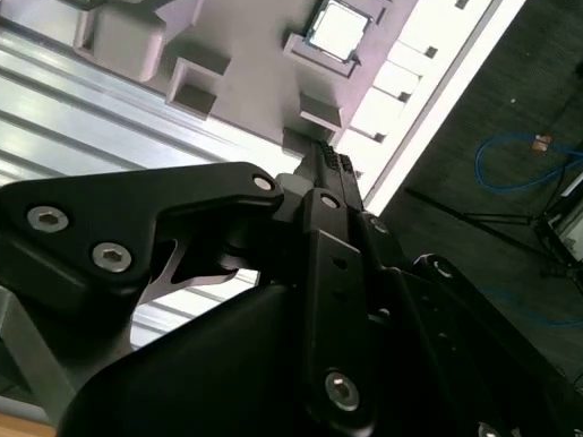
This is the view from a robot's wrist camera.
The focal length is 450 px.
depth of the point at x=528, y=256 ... 150.7 cm
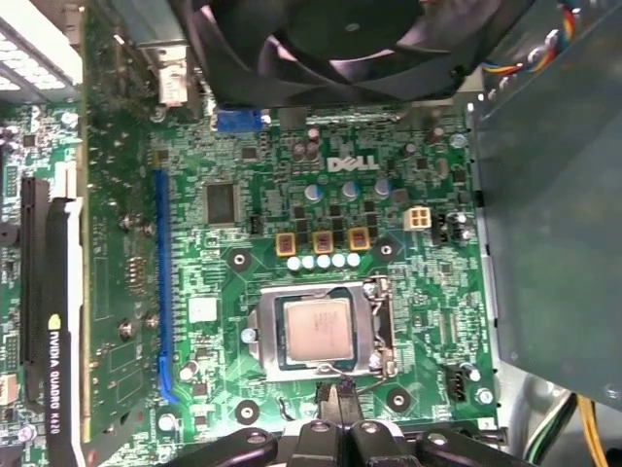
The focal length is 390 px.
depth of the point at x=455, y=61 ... 13.3 cm
